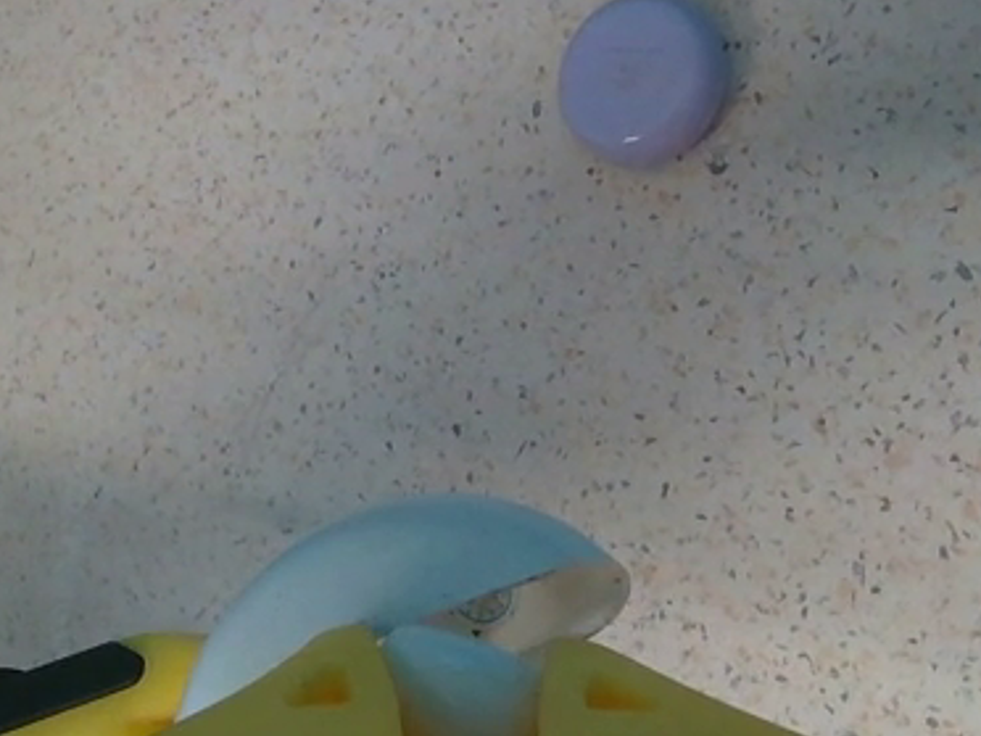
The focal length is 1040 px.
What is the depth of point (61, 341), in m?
0.457
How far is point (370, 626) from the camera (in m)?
0.096
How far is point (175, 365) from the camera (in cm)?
41.3
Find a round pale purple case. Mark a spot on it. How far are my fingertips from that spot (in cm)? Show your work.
Where the fingertips would meet: pixel (475, 702), depth ≈ 9.3 cm
Round pale purple case: pixel (647, 69), depth ≈ 28.6 cm
Ahead = object depth - fingertip depth = 28.6 - 9.3 = 19.3 cm
Right of the fingertips ≈ 5.0 cm
Down from the fingertips ≈ -10.4 cm
Total distance = sqrt(ahead^2 + right^2 + down^2) = sqrt(19.3^2 + 5.0^2 + (-10.4)^2) = 22.5 cm
